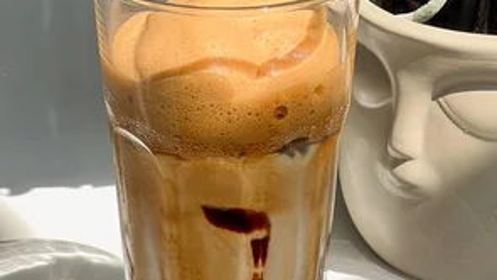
Say the depth of the glass rim. I need it in inches. Round it.
Answer:
25in
Is point (243, 225) out past 14in from the camera? True or false?
Answer:
True
Find the distance between the tall drinking glass and the camera. I need it in inches. Round it.
Answer:
26in
How far from the camera would you say the coffee foam is? I need it in inches. Round it.
Answer:
26in
Calculate the distance from the tall drinking glass located at (224, 157) to the glass rim located at (228, 9). I need it in inches. Round it.
Answer:
2in
Find the depth of point (201, 108). I need it in inches. Round it.
Answer:
26in
Point (123, 27) is how far from the camera? I need it in inches. Round it.
Answer:
26in
